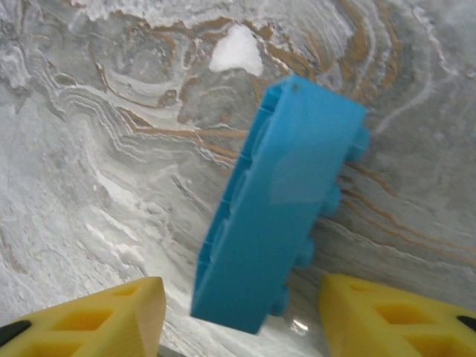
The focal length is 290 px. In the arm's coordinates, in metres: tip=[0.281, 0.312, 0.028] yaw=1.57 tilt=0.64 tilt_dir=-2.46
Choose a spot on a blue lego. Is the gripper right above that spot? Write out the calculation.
Blue lego: pixel (282, 200)
Spot straight below the gripper: (242, 288)
Offset right in the image ≈ 0.021 m
Offset up in the image ≈ 0.030 m
Image right, in the arm's axes = (cos(yaw), sin(yaw)) = (cos(1.57), sin(1.57)) = (0.001, 1.000)
Image up, in the arm's axes = (-sin(yaw), cos(yaw)) = (-1.000, 0.001)
Move = offset right × image right + offset up × image up = 0.021 × (0.001, 1.000) + 0.030 × (-1.000, 0.001) = (-0.030, 0.021) m
Goal = tip + move = (0.281, 0.312) + (-0.030, 0.021) = (0.251, 0.333) m
Distance to move = √((-0.030)² + 0.021²) = 0.037 m
Lined up (within 0.02 m)? 0.037 ≥ 0.02, so no
